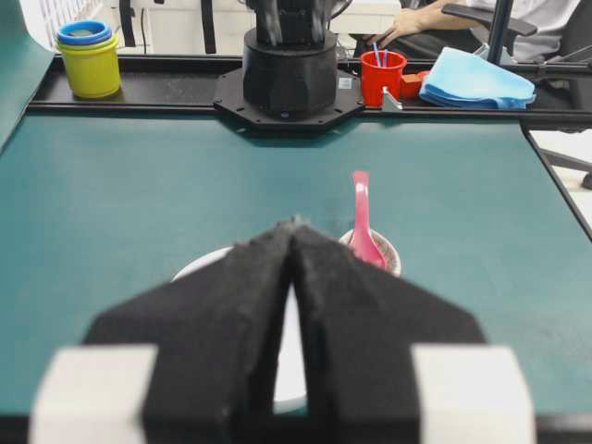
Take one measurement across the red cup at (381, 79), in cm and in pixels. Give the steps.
Physical span ≈ 5.6 cm
Edges: (361, 79), (400, 79)
Apparent span = 400 - 361 = 39 px
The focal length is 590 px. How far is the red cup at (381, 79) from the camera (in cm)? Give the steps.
Depth = focal length × physical span / apparent span = 590 × 5.6 / 39 = 84.7 cm
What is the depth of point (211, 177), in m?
0.69
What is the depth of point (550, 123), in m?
0.84
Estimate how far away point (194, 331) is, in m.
0.07
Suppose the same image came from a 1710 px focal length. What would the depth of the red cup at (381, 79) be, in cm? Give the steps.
Depth = focal length × physical span / apparent span = 1710 × 5.6 / 39 = 245.5 cm
